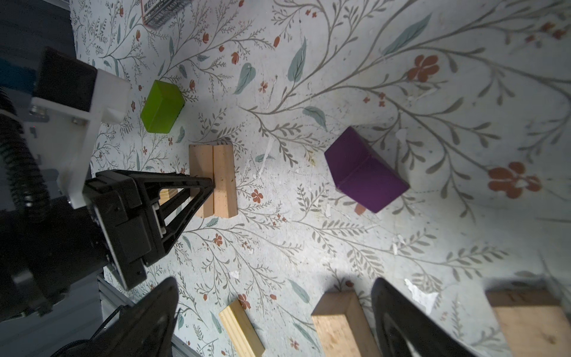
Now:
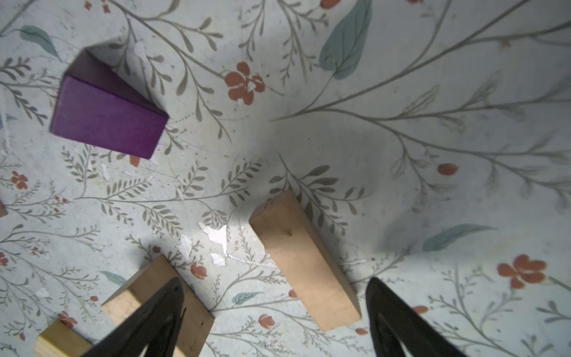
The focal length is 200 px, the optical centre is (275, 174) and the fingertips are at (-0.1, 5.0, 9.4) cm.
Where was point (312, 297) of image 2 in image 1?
out of view
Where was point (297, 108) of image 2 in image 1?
out of view
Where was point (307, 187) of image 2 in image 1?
out of view
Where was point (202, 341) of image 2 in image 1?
out of view
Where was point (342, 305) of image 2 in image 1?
out of view
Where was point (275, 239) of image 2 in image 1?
[527, 338]
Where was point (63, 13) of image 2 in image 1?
[343, 102]
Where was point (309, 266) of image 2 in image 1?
out of view
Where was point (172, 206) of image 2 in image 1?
[382, 256]
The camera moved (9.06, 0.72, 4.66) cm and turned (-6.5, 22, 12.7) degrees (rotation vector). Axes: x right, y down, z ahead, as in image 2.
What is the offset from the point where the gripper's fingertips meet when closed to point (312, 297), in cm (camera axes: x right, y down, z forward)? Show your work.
Same point in image 1: out of view, so can't triangulate
Estimated depth ≈ 10.9 cm
Right of the camera ≈ 2.0 cm
Down from the camera ≈ 6.3 cm
From the fingertips = (right, down, depth) − fingertips = (2.0, 6.3, 10.9) − (-0.1, 5.0, 9.4) = (2.1, 1.3, 1.5) cm
Would the fingertips close on that exact spot? maybe
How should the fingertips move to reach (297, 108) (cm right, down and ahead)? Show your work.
Same point in image 1: out of view, so can't triangulate
Estimated depth ≈ 9.8 cm
Right of the camera ≈ 1.1 cm
Down from the camera ≈ -3.0 cm
From the fingertips = (right, down, depth) − fingertips = (1.1, -3.0, 9.8) − (-0.1, 5.0, 9.4) = (1.2, -8.0, 0.4) cm
Would the fingertips close on that exact spot? no
